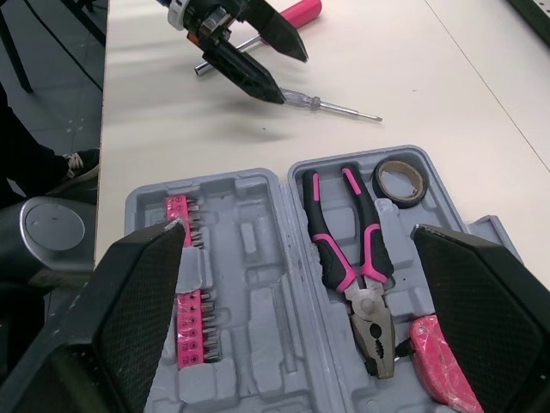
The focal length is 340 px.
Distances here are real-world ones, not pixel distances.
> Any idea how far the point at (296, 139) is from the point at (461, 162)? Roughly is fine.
15 cm
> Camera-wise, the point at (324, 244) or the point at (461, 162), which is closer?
The point at (324, 244)
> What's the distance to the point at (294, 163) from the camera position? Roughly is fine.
27 cm
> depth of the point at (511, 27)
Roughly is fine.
38 cm
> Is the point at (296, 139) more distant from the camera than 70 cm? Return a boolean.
False
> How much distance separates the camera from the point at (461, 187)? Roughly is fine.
28 cm
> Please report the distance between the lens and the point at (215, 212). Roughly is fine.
26 cm
